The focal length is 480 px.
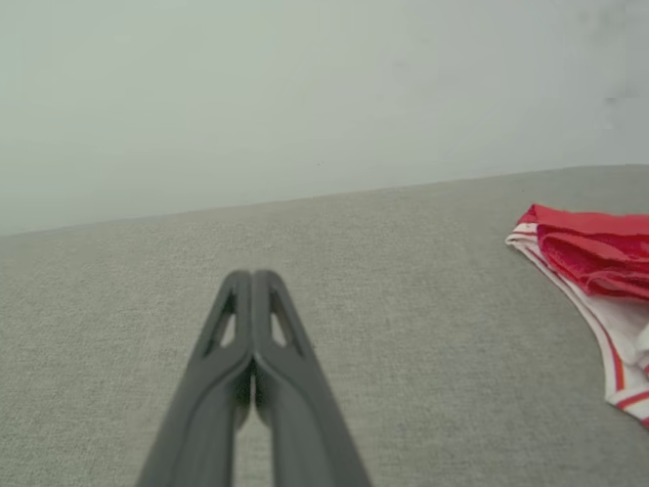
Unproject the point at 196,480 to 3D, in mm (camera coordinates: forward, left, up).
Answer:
(58, 16, -30)

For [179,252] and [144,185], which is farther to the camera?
[144,185]

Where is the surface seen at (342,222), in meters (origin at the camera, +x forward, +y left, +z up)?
(0.425, -0.014, 0.019)

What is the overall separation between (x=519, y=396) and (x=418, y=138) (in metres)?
0.449

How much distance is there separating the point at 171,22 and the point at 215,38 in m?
0.056

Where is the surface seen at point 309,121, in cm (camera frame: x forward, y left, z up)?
(62.6, 2.1, 15.8)

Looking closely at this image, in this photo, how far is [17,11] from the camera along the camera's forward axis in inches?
21.48

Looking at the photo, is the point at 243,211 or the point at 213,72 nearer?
the point at 243,211

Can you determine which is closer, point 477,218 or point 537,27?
point 477,218

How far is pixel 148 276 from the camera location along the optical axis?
367mm

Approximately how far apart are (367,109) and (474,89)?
0.416 feet

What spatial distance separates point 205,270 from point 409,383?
7.23 inches

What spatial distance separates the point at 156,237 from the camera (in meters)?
0.440

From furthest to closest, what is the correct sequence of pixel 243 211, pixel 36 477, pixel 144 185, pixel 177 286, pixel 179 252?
pixel 144 185, pixel 243 211, pixel 179 252, pixel 177 286, pixel 36 477

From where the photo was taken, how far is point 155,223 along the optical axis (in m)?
0.470

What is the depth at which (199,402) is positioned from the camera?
0.224 feet

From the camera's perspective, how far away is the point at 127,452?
8.79 inches

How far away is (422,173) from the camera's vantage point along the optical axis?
66.2 cm

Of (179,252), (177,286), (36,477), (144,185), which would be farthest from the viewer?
(144,185)

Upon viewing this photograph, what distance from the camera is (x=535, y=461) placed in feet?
0.708

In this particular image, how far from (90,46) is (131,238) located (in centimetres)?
29.5

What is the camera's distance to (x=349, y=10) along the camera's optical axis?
0.568 metres

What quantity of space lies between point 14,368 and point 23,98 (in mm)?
468
